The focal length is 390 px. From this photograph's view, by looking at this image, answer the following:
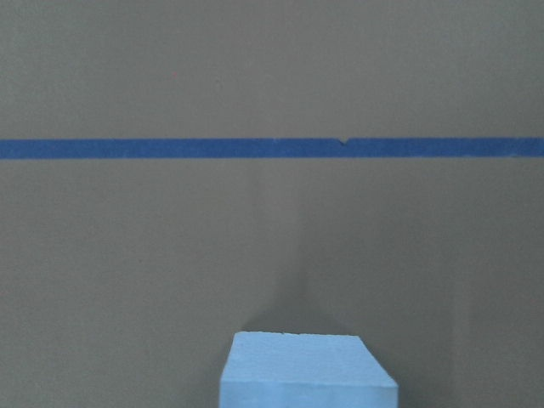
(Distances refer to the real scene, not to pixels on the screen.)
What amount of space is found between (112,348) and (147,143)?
10.3cm

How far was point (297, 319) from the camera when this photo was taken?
193mm

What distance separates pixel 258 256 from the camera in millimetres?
194

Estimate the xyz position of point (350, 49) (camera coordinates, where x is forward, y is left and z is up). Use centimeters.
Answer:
(19.8, -3.9, 7.8)

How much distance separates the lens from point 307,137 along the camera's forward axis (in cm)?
19.7

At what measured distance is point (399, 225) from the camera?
19.4 centimetres

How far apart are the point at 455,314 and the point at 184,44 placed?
18.9cm

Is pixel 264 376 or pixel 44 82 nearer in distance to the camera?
pixel 264 376

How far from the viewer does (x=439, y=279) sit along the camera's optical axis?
19.3 cm

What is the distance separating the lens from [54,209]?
0.196 metres

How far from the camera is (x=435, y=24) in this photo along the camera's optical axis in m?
0.198

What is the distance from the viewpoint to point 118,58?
199mm

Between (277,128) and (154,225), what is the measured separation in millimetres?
78

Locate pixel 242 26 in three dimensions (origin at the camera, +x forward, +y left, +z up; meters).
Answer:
(0.199, 0.015, 0.090)

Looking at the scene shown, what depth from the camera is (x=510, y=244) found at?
0.193m

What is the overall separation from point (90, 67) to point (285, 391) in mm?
176

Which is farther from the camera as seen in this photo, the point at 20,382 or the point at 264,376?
the point at 20,382

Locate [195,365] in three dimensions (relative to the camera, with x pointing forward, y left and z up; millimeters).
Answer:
(193, 38, -78)

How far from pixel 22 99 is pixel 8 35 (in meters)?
0.035

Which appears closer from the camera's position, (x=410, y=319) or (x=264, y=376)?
(x=264, y=376)

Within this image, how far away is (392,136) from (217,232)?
0.325ft
